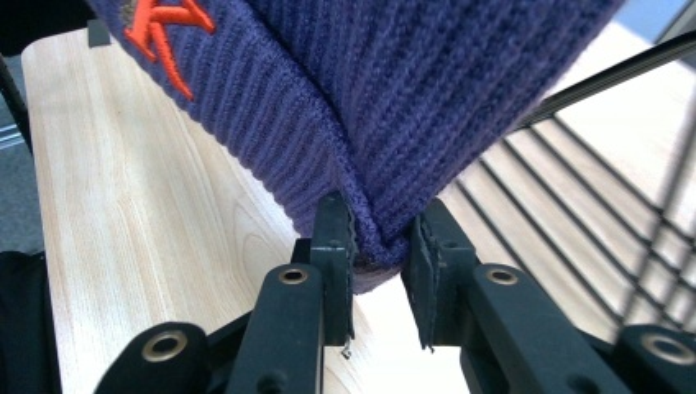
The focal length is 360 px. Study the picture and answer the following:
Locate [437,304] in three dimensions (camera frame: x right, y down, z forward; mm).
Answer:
(19, 22, 74)

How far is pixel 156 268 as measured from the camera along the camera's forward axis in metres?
0.243

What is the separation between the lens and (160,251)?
250 mm

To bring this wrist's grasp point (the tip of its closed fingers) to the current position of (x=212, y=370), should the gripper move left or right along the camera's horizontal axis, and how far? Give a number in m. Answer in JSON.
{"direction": "left", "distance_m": 0.031}

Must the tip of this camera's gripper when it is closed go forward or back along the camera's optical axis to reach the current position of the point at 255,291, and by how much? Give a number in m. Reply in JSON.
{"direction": "forward", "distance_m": 0.123}

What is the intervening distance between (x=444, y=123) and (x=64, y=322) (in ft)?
0.873

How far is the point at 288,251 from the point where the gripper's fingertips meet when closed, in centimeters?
15.0

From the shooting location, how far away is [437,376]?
209mm

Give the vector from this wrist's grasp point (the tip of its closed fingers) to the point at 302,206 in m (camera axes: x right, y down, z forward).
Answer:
(-0.027, -0.003, 0.033)

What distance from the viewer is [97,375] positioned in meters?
0.207

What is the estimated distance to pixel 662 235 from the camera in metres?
0.261

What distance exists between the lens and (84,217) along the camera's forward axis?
26.4 cm

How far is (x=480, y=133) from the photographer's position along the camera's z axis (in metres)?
0.069

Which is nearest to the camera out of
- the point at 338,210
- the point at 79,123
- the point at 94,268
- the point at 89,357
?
the point at 338,210

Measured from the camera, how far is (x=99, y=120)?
31.7 centimetres

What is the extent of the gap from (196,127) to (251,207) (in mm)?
102

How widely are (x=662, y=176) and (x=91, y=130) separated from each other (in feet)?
1.598

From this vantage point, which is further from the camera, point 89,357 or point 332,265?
point 89,357

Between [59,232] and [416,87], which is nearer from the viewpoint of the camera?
[416,87]

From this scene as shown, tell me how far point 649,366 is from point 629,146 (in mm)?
337

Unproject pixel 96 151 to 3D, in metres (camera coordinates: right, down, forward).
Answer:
(-0.212, -0.038, 0.298)

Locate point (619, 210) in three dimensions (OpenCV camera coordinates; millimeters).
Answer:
(209, 11, 272)

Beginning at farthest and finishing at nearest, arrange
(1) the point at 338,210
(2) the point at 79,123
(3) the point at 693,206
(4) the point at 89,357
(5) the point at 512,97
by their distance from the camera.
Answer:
(2) the point at 79,123 → (3) the point at 693,206 → (4) the point at 89,357 → (1) the point at 338,210 → (5) the point at 512,97

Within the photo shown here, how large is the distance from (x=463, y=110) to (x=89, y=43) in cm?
45.5

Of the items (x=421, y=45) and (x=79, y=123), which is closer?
(x=421, y=45)

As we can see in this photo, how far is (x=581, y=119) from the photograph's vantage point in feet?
1.066
